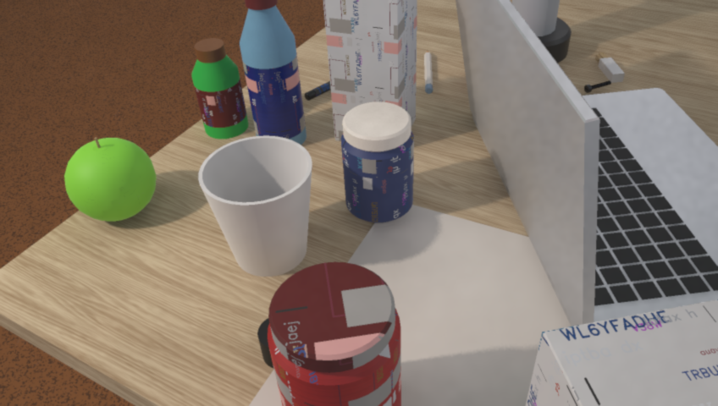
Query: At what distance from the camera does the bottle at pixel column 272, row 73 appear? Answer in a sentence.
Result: Relative to the camera, the bottle at pixel column 272, row 73 sits at a depth of 24.1 in.
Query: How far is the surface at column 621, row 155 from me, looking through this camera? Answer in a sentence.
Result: From the lens, the surface at column 621, row 155 is about 24.4 in away.
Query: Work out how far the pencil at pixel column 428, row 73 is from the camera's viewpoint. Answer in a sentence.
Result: The distance from the camera to the pencil at pixel column 428, row 73 is 30.3 in.
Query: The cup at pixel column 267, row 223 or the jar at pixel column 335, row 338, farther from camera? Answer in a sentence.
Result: Given the cup at pixel column 267, row 223 and the jar at pixel column 335, row 338, the farther one from the lens is the cup.
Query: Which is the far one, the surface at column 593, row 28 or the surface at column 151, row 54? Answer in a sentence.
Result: Ranking the surface at column 593, row 28 and the surface at column 151, row 54 by depth, the farther comes out as the surface at column 151, row 54.
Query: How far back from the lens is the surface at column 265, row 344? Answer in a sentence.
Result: The camera is separated from the surface at column 265, row 344 by 17.7 in.
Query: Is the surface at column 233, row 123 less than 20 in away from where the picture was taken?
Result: no
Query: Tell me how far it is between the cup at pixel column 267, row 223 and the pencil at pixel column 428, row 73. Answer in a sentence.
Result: In the real scene, the cup at pixel column 267, row 223 and the pencil at pixel column 428, row 73 are separated by 14.5 in, point to point.
